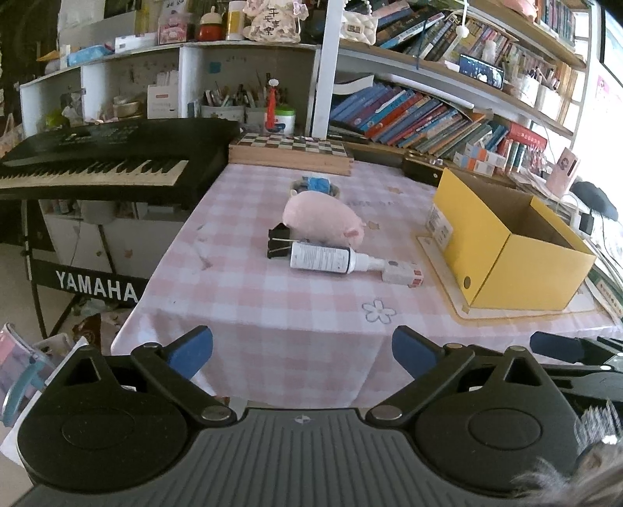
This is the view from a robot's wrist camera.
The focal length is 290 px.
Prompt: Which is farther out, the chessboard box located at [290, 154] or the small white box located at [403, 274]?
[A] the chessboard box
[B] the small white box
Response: [A] the chessboard box

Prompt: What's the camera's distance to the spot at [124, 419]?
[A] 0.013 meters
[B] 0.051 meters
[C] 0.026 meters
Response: [B] 0.051 meters

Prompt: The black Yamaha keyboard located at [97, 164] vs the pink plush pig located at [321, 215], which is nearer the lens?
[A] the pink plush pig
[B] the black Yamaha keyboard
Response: [A] the pink plush pig

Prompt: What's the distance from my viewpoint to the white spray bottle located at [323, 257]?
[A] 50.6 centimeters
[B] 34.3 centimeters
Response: [B] 34.3 centimeters

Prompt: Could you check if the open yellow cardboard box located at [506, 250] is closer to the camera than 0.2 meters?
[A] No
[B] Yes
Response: [A] No

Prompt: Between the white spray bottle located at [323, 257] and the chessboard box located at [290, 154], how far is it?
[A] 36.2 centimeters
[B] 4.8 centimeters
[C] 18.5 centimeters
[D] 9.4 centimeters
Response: [A] 36.2 centimeters

